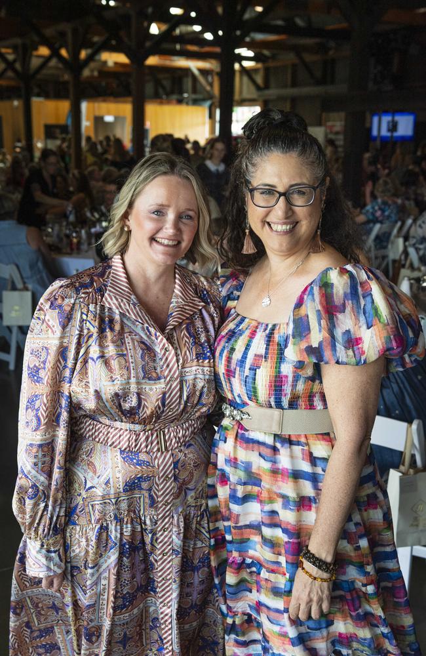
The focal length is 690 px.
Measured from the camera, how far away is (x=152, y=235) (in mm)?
1664

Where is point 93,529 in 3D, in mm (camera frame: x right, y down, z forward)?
(-284, 478, 1636)

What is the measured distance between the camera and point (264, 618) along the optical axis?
64.1 inches

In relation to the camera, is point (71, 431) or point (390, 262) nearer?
point (71, 431)

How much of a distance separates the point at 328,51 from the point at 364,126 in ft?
26.9

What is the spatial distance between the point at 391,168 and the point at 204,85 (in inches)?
392

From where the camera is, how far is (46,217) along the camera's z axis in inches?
272

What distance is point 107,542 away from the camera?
164cm

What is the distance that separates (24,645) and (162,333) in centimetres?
88

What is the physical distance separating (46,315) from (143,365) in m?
0.25

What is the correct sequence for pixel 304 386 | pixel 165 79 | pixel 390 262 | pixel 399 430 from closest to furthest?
1. pixel 304 386
2. pixel 399 430
3. pixel 390 262
4. pixel 165 79

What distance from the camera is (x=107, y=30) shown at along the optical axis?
1120 cm

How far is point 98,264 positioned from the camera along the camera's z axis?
1778 millimetres

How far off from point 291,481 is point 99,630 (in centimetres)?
62

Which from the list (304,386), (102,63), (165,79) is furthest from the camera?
(165,79)

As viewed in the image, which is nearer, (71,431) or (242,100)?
(71,431)

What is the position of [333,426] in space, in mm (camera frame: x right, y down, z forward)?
(265, 216, 1509)

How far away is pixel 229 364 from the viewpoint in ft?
5.40

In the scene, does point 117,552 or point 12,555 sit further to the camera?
point 12,555

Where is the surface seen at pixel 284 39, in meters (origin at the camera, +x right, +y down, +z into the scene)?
(1.60, -6.49, 15.52)

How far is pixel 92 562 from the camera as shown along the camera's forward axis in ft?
5.38

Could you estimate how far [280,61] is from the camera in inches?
721

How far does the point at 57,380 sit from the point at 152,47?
34.3 feet
